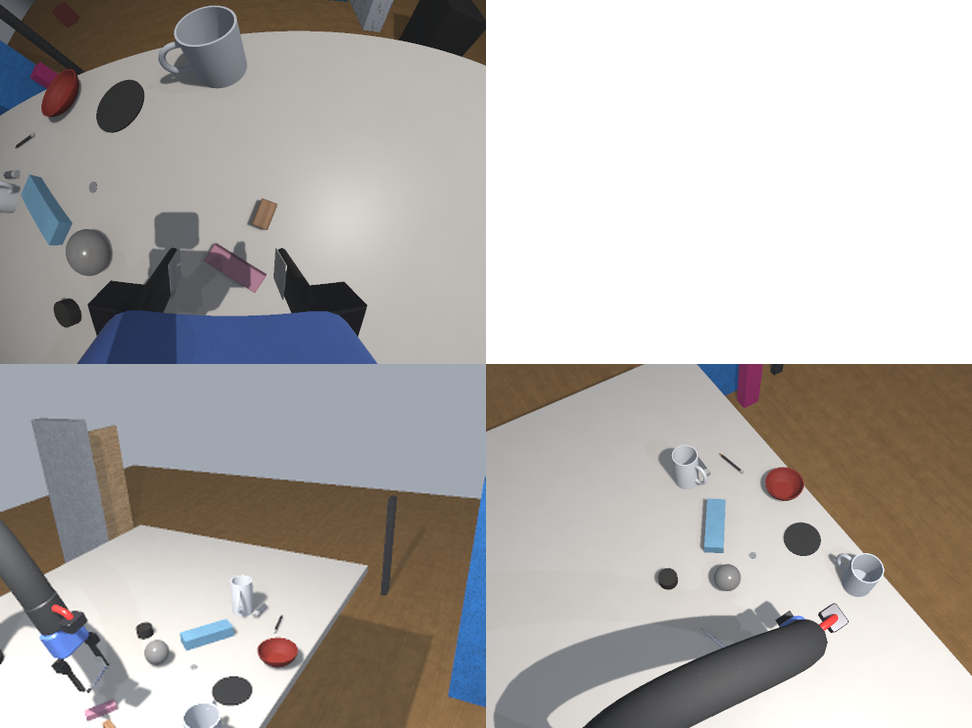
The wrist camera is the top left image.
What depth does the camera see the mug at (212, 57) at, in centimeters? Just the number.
25.0
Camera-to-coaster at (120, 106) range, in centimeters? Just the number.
33.7
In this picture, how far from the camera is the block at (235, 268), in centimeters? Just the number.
25.5
